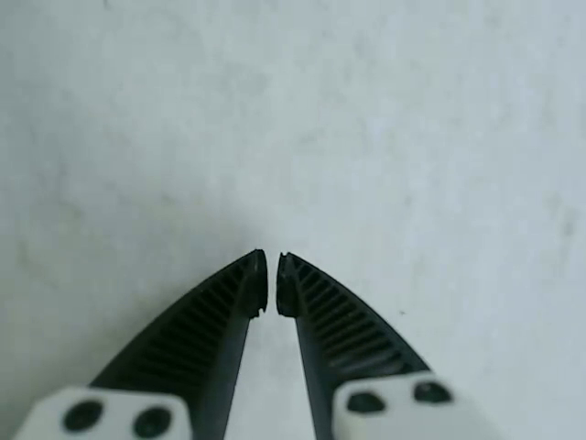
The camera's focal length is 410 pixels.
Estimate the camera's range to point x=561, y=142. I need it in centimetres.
19.6
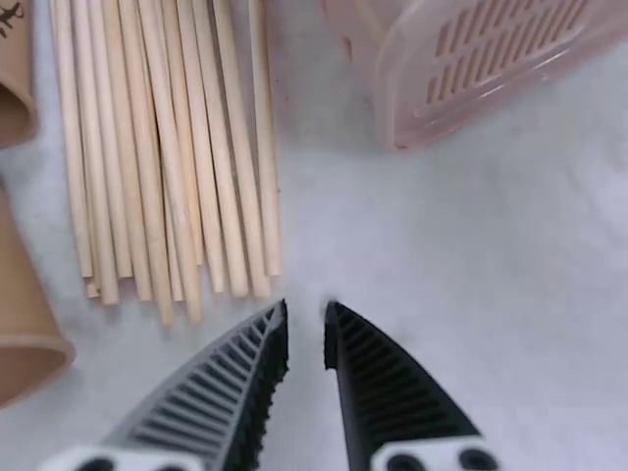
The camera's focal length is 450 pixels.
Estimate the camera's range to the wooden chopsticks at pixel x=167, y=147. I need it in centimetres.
16.4
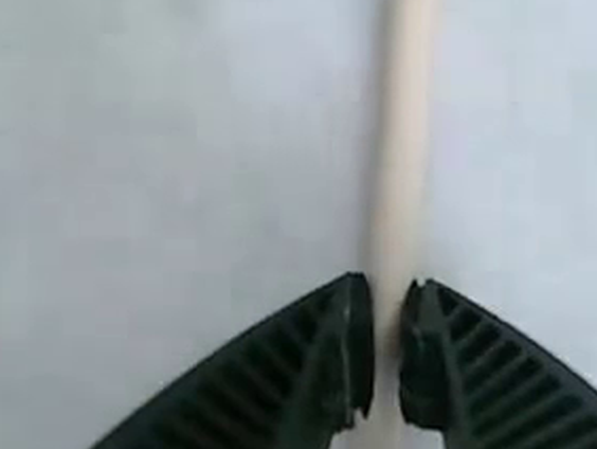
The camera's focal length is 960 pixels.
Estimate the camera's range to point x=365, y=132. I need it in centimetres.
14.6
